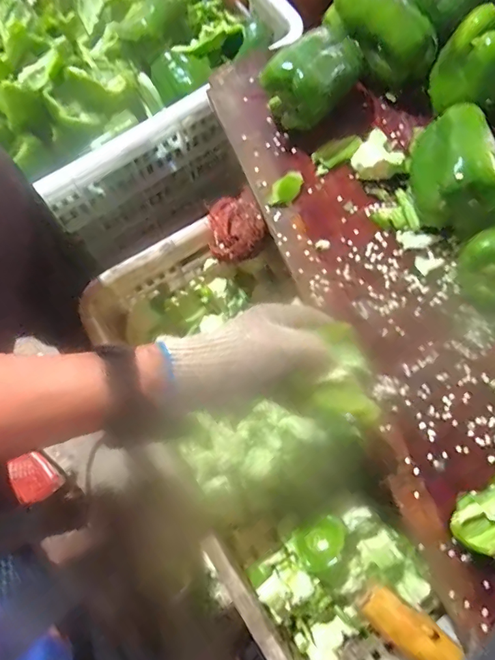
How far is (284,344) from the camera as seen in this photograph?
13.58 inches

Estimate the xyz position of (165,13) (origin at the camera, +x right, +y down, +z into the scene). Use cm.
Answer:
(-11.1, -42.9, 61.4)

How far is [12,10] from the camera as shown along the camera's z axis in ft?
2.135

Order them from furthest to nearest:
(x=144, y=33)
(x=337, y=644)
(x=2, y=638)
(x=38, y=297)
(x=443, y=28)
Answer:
(x=38, y=297) → (x=144, y=33) → (x=337, y=644) → (x=443, y=28) → (x=2, y=638)

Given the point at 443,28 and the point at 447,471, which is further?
the point at 443,28

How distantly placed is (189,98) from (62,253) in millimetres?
305

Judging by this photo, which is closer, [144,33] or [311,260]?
[311,260]

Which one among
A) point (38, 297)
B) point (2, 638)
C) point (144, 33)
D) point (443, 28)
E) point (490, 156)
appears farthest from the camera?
point (38, 297)

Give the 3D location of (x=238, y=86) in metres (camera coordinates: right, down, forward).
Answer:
(-0.010, -0.269, 0.501)

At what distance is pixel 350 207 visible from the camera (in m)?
0.462

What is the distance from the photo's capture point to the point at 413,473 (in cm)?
39.6

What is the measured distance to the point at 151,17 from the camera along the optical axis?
61.3 centimetres

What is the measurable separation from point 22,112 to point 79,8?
23.0cm

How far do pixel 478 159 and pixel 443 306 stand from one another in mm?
133

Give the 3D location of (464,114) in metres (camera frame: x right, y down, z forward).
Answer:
(0.198, -0.197, 0.414)

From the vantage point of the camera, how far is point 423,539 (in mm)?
385

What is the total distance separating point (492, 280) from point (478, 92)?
188 millimetres

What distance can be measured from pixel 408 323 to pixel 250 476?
0.754ft

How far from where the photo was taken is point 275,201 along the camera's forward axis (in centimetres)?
46.1

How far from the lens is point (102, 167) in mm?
599

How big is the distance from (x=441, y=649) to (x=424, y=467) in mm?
133

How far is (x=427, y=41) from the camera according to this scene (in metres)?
0.473

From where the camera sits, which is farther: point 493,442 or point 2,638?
point 493,442
